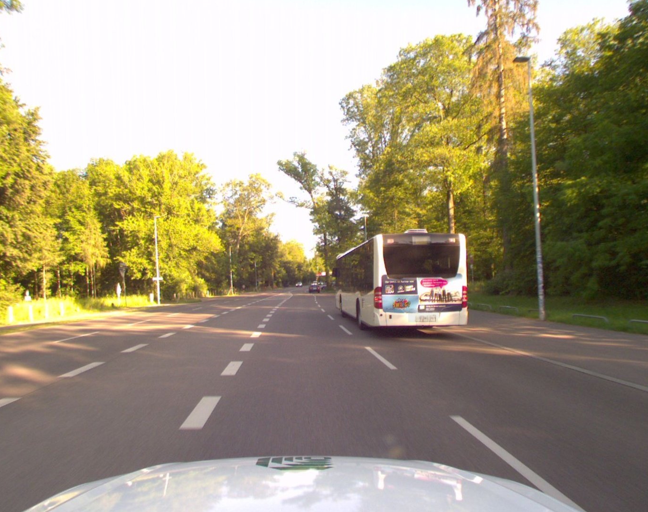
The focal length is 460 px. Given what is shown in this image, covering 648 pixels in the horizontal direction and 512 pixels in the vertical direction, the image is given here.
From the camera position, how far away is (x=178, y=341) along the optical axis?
1242 centimetres

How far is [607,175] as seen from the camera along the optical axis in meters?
22.0

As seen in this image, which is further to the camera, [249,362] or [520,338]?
[520,338]

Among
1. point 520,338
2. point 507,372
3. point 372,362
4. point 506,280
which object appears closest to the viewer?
point 507,372

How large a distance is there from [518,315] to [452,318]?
10016mm

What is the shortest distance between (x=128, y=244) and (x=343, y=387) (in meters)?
47.0

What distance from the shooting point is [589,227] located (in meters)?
23.4

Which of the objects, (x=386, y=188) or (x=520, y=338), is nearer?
(x=520, y=338)

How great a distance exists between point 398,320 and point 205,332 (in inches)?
254

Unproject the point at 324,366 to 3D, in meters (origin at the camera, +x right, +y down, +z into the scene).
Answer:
(-0.04, 2.03, 8.45)

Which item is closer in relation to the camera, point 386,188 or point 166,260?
point 166,260

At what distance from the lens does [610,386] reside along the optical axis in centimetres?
679

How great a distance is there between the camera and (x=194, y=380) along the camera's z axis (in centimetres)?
717

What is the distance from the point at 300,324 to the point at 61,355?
30.3 feet

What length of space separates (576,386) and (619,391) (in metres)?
0.51

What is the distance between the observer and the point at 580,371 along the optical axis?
794cm

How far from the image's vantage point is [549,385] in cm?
688

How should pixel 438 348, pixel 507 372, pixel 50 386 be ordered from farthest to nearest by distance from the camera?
pixel 438 348
pixel 507 372
pixel 50 386

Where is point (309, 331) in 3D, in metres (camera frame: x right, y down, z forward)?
(-0.54, 2.45, 14.87)

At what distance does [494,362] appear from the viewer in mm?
8849

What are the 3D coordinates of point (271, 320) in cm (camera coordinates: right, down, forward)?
(-233, 277, 1957)

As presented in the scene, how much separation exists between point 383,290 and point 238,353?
13.2 ft

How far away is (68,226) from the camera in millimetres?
49756
